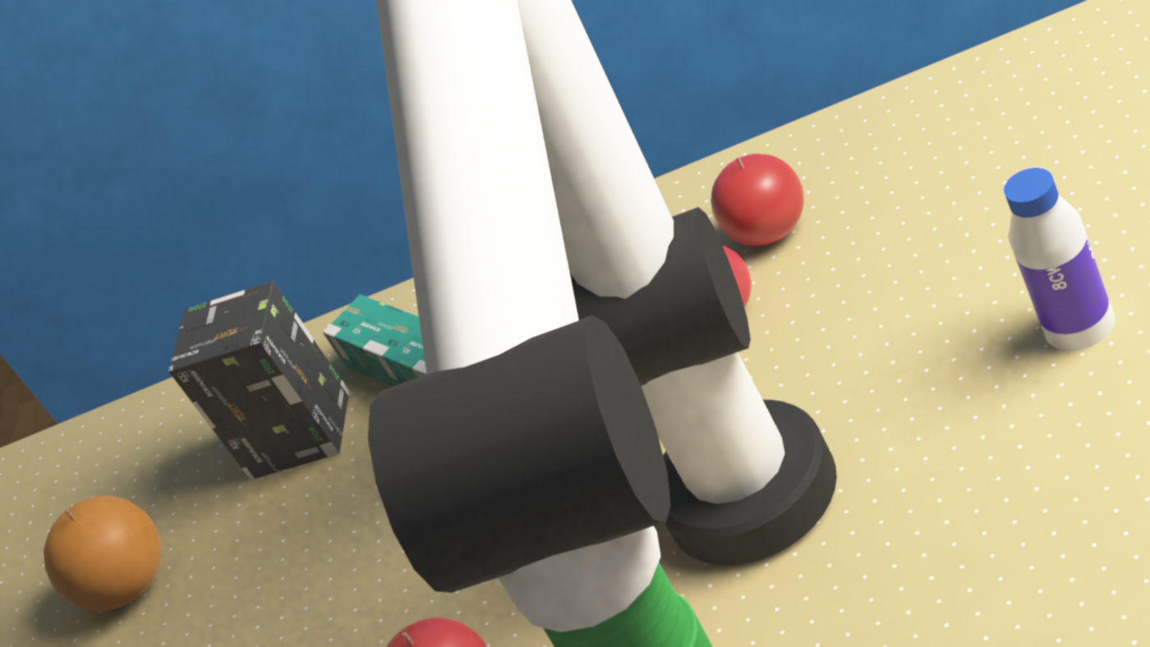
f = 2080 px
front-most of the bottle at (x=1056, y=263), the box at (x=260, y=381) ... the bottle
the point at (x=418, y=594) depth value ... 138 cm
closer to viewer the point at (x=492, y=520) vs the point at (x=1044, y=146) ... the point at (x=492, y=520)
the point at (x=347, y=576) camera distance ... 143 cm
